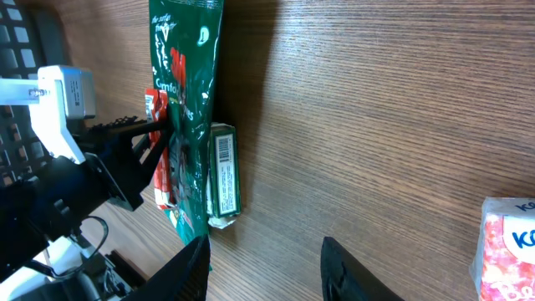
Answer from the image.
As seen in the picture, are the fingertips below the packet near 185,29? yes
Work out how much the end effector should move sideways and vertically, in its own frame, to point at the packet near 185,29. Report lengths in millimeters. left by 68 millimeters, then up by 69 millimeters
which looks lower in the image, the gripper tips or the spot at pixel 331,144 the gripper tips
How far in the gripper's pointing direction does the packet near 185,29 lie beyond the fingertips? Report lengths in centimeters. about 17.3 centimeters
